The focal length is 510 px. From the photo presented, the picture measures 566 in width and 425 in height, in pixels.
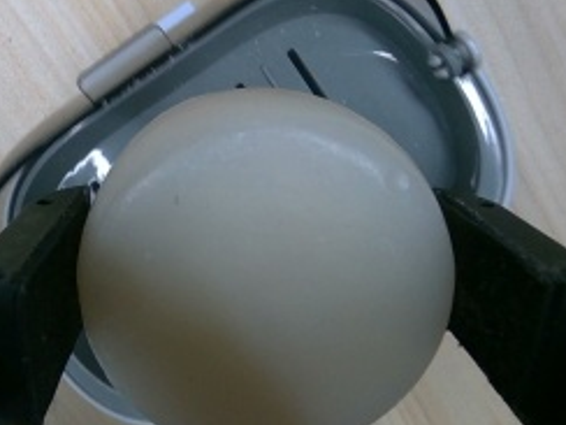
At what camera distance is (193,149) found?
0.242ft

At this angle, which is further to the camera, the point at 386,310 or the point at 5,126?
the point at 5,126

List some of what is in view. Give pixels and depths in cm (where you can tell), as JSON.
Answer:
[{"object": "grey oval dish", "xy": [476, 112]}, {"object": "pale egg-shaped ball", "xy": [263, 268], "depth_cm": 7.8}]

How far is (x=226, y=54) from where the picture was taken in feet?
0.441

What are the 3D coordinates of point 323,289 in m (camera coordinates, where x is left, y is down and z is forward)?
(-0.006, 0.012, 0.080)

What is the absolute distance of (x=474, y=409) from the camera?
0.678 ft

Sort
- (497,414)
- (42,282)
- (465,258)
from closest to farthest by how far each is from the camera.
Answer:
1. (42,282)
2. (465,258)
3. (497,414)

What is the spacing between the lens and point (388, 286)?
82 mm

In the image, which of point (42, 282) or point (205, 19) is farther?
point (205, 19)

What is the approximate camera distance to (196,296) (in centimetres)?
7.8

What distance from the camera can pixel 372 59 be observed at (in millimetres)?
140

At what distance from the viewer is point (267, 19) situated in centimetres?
13.3

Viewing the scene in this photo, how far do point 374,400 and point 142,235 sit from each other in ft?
0.153

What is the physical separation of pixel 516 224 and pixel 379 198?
25 mm

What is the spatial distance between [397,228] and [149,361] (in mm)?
45

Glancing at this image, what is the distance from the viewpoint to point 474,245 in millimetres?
88

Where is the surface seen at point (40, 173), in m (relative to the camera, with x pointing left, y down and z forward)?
(0.060, -0.010, 0.118)

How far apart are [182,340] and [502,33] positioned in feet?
0.469
